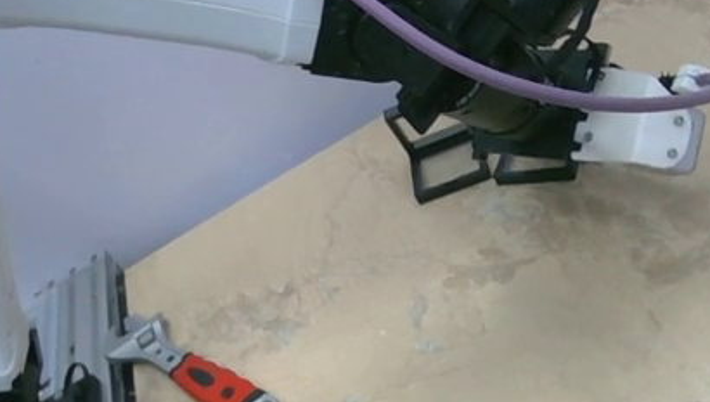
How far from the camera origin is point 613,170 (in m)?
0.609

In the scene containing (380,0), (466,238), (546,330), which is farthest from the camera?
(466,238)

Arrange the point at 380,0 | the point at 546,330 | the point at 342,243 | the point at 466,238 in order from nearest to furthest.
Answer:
the point at 380,0 → the point at 546,330 → the point at 466,238 → the point at 342,243

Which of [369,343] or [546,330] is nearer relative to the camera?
[546,330]

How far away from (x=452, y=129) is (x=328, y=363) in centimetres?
26.1

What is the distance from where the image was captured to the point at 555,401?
18.75 inches

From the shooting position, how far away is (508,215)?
62.3cm

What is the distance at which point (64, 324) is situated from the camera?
78.6 cm

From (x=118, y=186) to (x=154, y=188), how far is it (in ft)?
0.126

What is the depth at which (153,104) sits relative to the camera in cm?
78.5

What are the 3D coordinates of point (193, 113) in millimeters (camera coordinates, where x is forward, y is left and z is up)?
(802, 170, 90)

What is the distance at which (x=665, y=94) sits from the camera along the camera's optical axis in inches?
18.47

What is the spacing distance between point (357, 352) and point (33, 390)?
248mm

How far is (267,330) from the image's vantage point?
65.1 cm

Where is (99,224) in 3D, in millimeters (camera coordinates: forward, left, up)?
(835, 285, -27)

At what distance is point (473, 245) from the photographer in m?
0.615

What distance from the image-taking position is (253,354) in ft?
2.084

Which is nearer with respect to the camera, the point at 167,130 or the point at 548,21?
the point at 548,21

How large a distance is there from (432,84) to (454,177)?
26.2 centimetres

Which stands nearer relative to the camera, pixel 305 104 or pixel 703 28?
pixel 703 28

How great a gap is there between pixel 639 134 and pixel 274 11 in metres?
0.240

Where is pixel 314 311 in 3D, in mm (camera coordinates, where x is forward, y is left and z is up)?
(641, 35, -95)

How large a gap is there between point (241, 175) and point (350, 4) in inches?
18.71
